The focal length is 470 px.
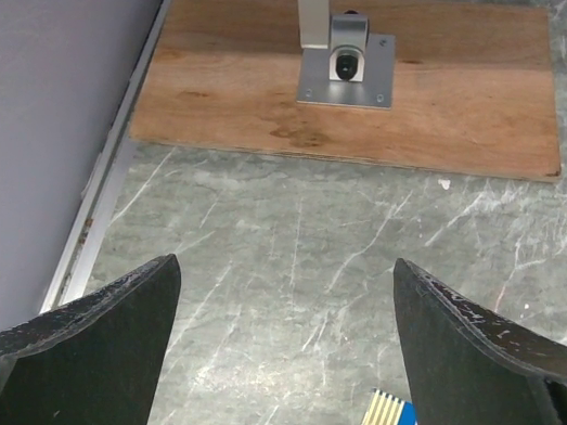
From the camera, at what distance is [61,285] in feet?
1.549

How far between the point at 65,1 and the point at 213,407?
40.1 centimetres

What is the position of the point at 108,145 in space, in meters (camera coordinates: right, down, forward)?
(-0.195, -0.075, 0.531)

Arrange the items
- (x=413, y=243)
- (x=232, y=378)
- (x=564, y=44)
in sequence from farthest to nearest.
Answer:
1. (x=564, y=44)
2. (x=413, y=243)
3. (x=232, y=378)

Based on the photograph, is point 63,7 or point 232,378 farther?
point 63,7

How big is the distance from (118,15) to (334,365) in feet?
1.481

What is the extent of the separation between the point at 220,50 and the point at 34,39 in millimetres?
189

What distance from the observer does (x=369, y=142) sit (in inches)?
18.58

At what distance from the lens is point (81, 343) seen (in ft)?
0.283

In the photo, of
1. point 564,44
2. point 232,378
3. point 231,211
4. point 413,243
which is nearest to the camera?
point 232,378

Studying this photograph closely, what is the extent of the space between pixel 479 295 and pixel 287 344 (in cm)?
17.8

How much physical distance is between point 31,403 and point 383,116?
1.487ft

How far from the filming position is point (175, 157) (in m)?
0.498

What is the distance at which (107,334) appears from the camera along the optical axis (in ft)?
0.319

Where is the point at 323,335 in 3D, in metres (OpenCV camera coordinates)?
(0.036, 0.108, 0.412)

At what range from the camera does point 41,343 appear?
0.265ft

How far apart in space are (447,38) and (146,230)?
1.265 ft

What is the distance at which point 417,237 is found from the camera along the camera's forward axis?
1.443 feet

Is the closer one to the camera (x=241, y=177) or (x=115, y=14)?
(x=241, y=177)

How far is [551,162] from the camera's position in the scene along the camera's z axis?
0.447m

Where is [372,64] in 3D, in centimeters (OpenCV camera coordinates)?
(9.7, -16.1, 50.5)

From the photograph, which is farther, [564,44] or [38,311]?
[564,44]

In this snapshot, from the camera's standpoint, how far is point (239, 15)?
1.817 ft
